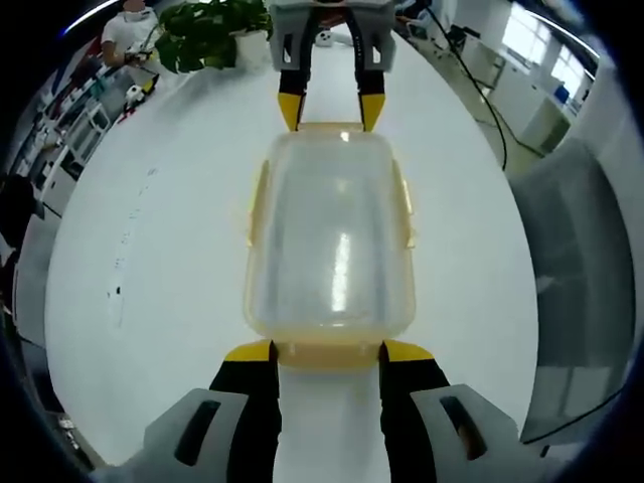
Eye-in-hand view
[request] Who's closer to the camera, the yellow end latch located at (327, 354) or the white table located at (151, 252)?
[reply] It's the yellow end latch.
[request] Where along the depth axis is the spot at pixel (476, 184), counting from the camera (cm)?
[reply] 24.5 cm from the camera.
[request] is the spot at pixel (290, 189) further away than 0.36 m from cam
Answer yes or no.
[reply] no
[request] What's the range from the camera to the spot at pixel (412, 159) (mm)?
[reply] Depth: 257 mm.
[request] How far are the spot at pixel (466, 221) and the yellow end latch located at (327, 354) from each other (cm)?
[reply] approx 22.4 cm
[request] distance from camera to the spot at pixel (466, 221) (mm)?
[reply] It's 222 mm away.
